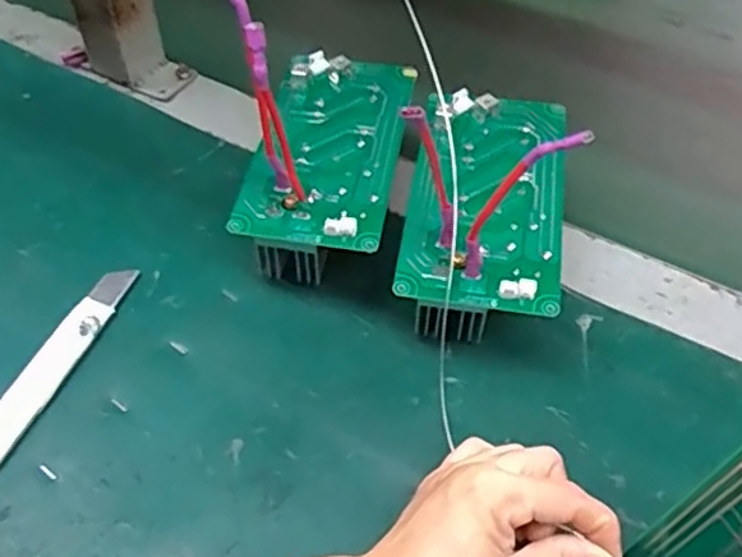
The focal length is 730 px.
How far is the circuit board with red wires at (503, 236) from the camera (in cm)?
38.1
